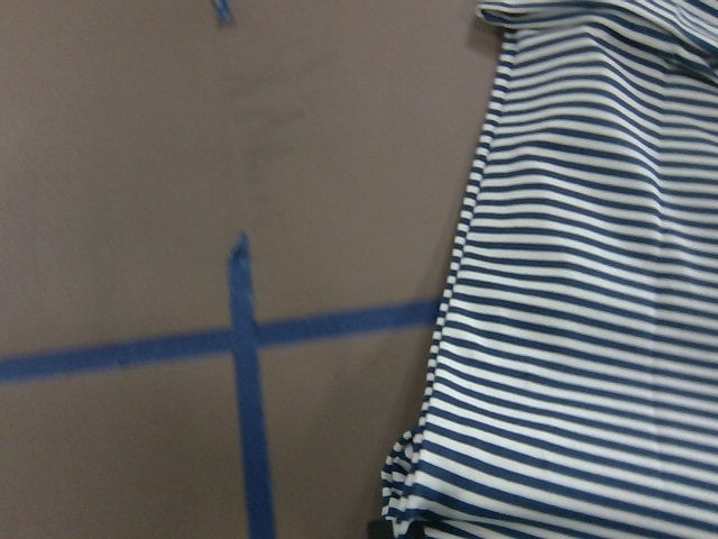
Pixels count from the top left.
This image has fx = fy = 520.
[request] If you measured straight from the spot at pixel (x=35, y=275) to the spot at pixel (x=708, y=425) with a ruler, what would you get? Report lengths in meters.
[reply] Around 0.29m
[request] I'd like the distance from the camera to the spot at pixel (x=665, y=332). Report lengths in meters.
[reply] Around 0.21m
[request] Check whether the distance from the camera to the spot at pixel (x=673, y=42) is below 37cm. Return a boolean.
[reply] True
